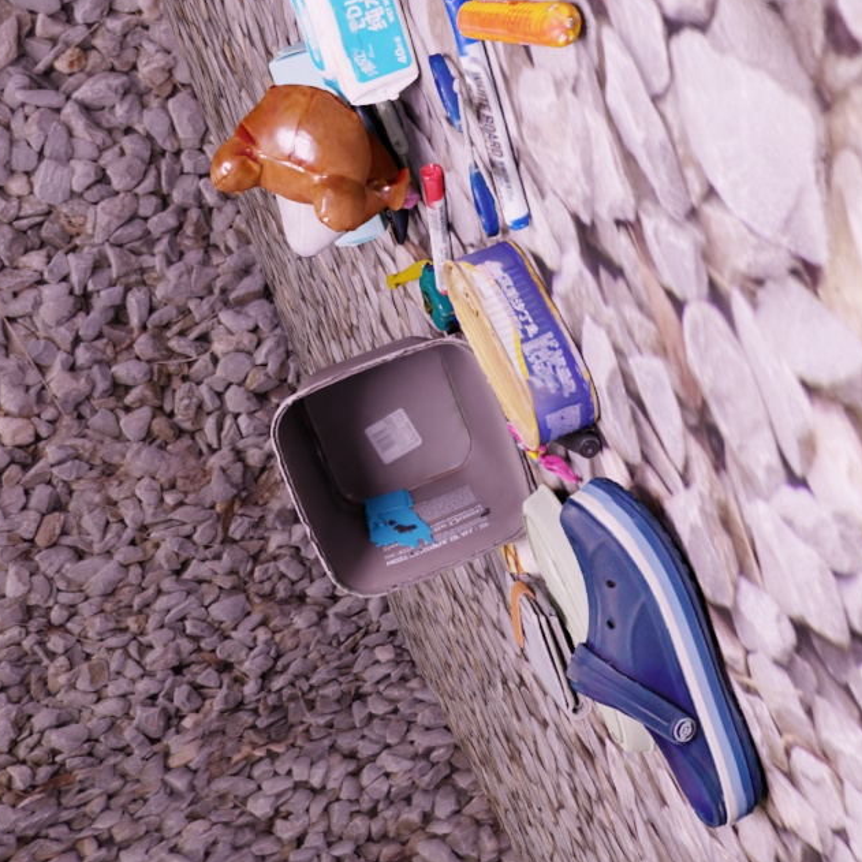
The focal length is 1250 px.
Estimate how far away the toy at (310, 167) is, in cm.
97.1
